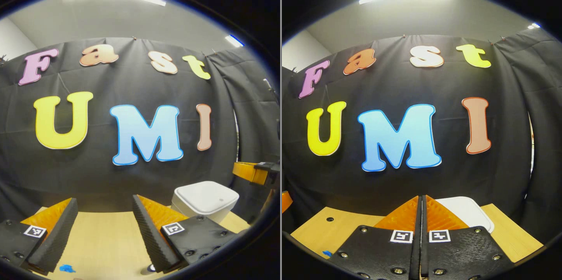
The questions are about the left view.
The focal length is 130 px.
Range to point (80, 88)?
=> 55.6 centimetres
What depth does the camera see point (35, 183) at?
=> 47.3 centimetres
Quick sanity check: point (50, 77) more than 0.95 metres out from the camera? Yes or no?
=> No
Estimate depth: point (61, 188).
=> 51.7 centimetres
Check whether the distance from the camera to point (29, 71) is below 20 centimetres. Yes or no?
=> No
